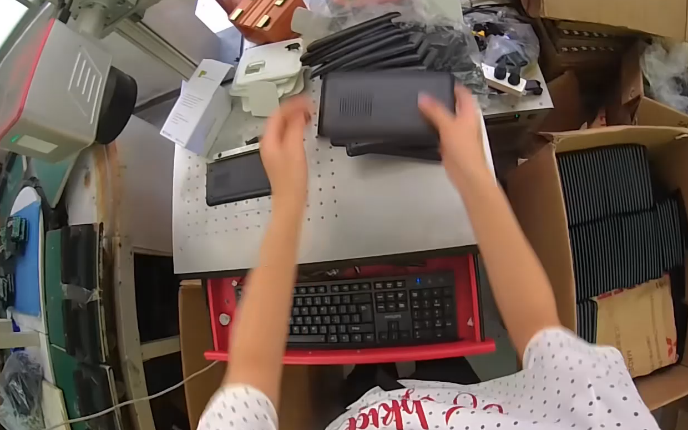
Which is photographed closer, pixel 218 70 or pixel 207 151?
pixel 218 70

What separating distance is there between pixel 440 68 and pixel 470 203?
294 millimetres

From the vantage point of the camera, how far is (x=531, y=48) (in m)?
0.78

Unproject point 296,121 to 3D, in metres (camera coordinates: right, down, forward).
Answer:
(-0.053, -0.103, 0.362)

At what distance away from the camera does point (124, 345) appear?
815 millimetres

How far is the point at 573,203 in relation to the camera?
0.64 m

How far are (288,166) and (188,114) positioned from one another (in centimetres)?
39.3

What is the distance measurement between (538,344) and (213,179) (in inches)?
24.34

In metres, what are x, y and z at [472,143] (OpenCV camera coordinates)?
(0.136, -0.077, 0.340)

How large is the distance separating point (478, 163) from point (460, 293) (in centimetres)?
32.8

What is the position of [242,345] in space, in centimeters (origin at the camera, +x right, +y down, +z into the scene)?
(-11.3, 14.3, 34.5)

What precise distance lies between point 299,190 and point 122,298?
837 millimetres

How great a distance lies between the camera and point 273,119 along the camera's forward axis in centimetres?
36.7

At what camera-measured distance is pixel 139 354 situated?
2.779ft

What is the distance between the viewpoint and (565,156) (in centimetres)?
64.2

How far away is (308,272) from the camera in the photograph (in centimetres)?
64.6

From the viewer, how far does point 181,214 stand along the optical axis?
26.35 inches

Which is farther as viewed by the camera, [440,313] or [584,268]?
[584,268]

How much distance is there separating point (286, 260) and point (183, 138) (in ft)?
1.32

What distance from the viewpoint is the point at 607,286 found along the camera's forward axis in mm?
632
